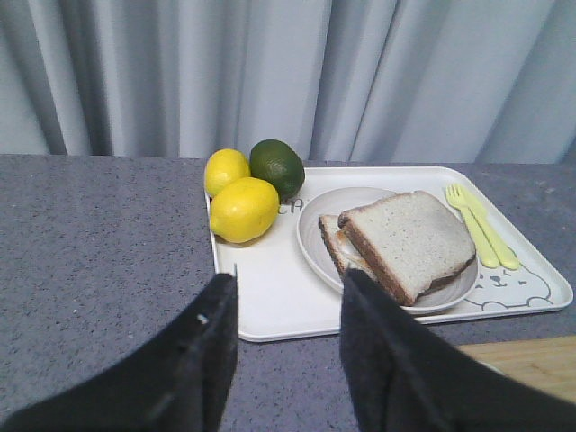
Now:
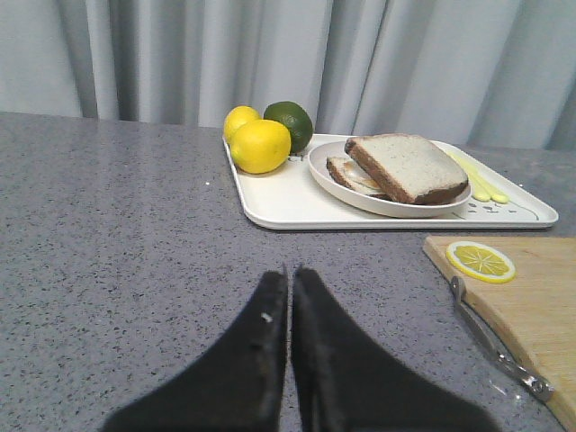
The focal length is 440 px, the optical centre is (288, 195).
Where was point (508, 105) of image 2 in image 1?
[527, 117]
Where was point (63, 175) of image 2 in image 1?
[20, 264]
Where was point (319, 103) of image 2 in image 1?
[315, 123]
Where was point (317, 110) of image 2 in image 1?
[312, 131]
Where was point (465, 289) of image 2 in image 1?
out of view
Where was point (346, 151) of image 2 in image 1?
[340, 226]
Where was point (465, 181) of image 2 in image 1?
[473, 255]
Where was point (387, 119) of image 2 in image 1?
[391, 136]
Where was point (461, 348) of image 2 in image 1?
out of view
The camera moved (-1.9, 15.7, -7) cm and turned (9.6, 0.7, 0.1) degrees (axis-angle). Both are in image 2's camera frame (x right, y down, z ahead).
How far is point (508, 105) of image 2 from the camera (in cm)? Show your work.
Match in image 1: (527, 117)
Lens distortion: small
With the camera's turn undone = (527, 117) rotated by (-9.6, -0.7, -0.1) degrees = (516, 191)
Disparity in y = 191 - 105 = 86 px
Pixels from centre = 191 - 195 = -4 px
Depth = (focal length · move down - pixels from centre · move ahead) / disparity = (440 · 15.7 - (-4) · (-7)) / 86 = (6908 - 28) / 86 = 6880 / 86 = 80.0 cm
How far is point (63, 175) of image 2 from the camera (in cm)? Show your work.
Match in image 1: (20, 264)
Lens distortion: small
With the camera's turn undone = (20, 264) rotated by (-9.6, -0.7, -0.1) degrees = (1, 344)
Disparity in y = 344 - 175 = 169 px
Pixels from centre = 344 - 195 = 149 px
Depth = (focal length · move down - pixels from centre · move ahead) / disparity = (440 · 15.7 - 149 · (-7)) / 169 = (6908 - (-1043)) / 169 = 7951 / 169 = 47.0 cm
